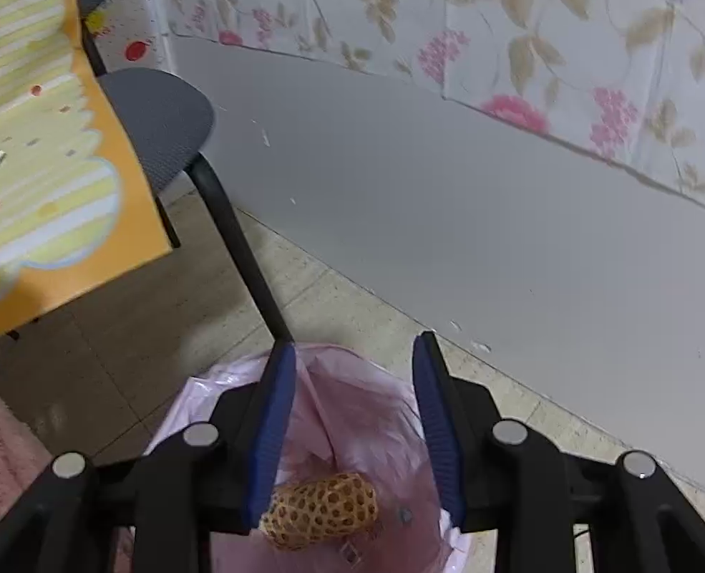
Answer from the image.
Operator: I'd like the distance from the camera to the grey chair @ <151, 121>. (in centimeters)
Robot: 30.5
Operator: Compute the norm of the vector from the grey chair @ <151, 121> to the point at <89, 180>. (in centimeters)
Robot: 7.6
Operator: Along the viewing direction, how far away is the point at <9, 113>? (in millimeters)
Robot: 431
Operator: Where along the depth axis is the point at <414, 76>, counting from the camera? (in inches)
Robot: 17.8
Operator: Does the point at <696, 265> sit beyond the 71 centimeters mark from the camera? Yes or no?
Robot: no
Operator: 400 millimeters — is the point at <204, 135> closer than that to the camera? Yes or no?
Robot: yes
